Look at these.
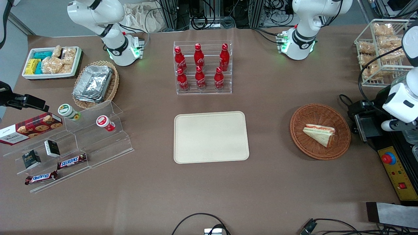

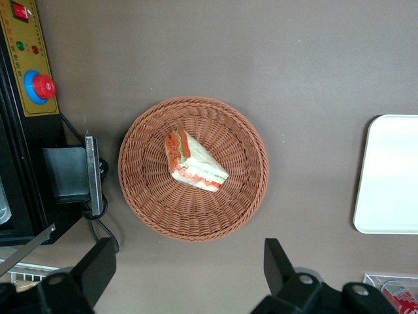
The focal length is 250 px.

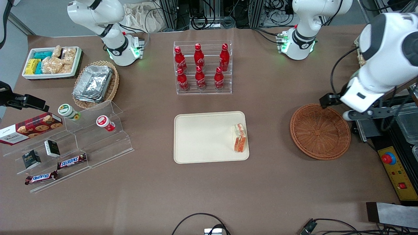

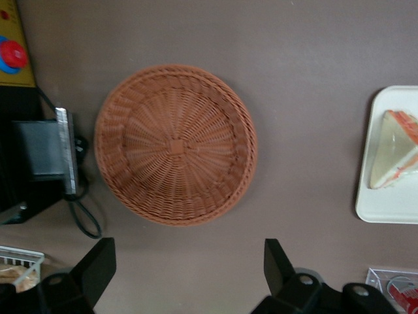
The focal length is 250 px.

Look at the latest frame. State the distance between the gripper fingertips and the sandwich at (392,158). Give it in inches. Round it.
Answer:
17 in.
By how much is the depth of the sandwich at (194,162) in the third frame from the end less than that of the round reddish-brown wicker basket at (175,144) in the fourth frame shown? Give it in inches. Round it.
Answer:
3 in.
